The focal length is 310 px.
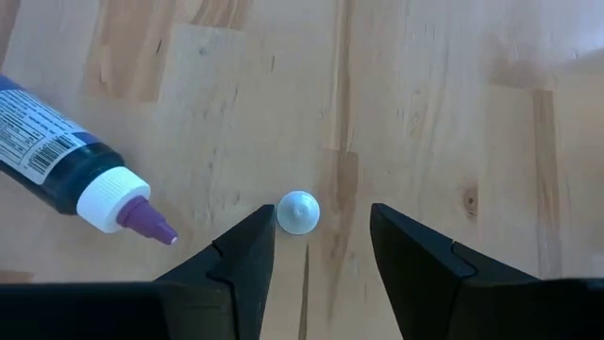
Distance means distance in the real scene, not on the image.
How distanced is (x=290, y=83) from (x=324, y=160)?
4.7 centimetres

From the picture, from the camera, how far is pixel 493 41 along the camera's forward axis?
178 millimetres

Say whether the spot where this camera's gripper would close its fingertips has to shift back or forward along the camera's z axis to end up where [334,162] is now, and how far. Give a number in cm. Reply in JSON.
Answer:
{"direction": "forward", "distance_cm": 5.3}

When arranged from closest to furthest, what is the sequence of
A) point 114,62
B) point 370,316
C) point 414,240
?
1. point 414,240
2. point 370,316
3. point 114,62

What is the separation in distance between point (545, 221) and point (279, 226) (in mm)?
139

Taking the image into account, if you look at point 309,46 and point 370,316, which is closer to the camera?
point 370,316

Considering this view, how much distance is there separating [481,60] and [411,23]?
0.151 ft

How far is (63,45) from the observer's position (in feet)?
0.559

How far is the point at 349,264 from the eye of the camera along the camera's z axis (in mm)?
153

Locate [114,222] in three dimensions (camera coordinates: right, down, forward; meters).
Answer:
(-0.081, 0.023, 0.133)

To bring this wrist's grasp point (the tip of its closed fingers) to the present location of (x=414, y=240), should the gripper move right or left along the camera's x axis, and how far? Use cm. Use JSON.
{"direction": "right", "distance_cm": 1.8}

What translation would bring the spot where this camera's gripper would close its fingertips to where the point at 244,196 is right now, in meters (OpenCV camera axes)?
(-0.039, -0.004, 0.049)

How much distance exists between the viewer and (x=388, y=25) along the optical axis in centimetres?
17.8

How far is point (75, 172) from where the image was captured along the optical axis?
126mm

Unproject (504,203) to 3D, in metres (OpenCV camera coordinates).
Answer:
(0.108, 0.018, 0.161)

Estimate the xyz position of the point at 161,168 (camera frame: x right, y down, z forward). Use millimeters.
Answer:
(-72, 0, 159)

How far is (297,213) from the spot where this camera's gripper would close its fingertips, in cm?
3.8

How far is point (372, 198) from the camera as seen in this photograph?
0.160 metres

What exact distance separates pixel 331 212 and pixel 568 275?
12.5cm

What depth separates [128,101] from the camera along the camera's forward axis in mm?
165

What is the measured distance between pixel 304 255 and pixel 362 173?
0.052m

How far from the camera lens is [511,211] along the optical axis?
16.0 centimetres

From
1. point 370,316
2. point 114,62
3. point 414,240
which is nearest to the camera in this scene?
point 414,240

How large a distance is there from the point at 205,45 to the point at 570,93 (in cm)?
20.9

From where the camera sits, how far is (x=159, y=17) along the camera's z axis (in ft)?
0.575

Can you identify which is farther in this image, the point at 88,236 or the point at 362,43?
the point at 362,43

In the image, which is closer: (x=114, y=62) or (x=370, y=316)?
(x=370, y=316)
